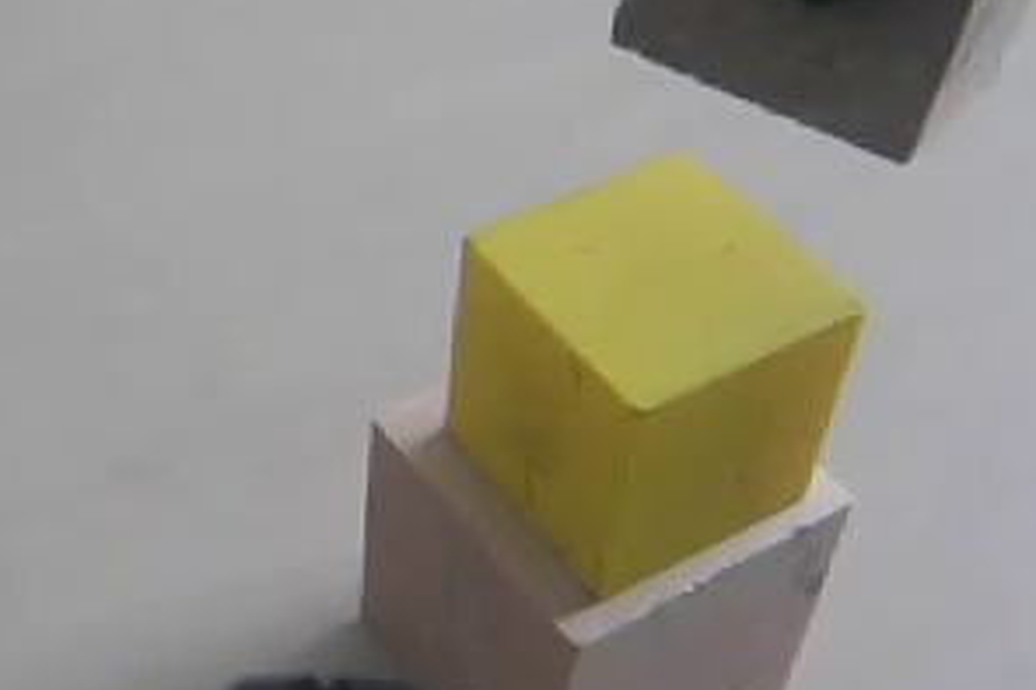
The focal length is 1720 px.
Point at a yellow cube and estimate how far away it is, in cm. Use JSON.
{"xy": [652, 348], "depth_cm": 33.6}
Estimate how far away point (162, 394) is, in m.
0.519
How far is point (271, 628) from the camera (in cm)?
45.8
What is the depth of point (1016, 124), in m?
0.631
